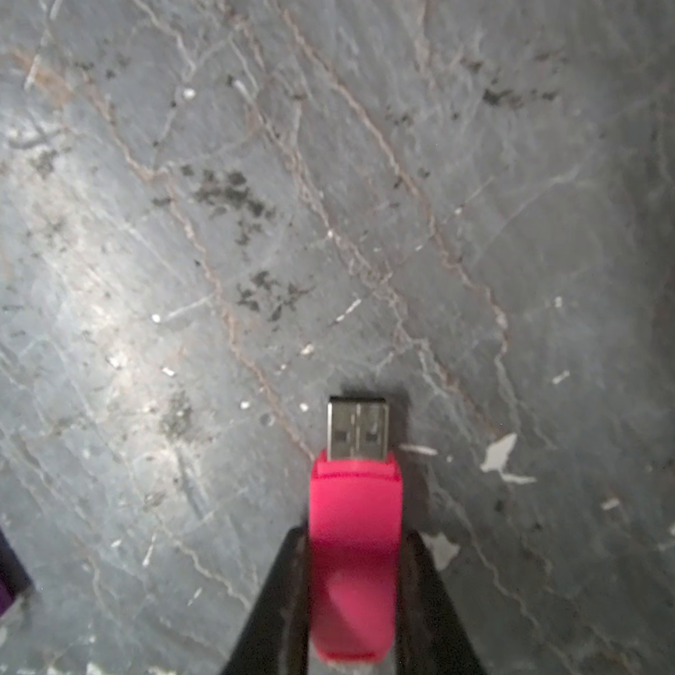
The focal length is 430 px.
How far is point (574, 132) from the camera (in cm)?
8.3
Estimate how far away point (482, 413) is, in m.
0.092
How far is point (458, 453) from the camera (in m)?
0.094
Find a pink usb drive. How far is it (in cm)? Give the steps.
Location: (356, 475)
Opposite edges: (308, 529), (400, 532)
Size in the image = √((400 − 308)² + (532 − 529)²) = 92 px
Physical size ≈ 1.8 cm
Depth = focal length × physical size / size in the image = 430 × 1.8 / 92 = 8.4 cm
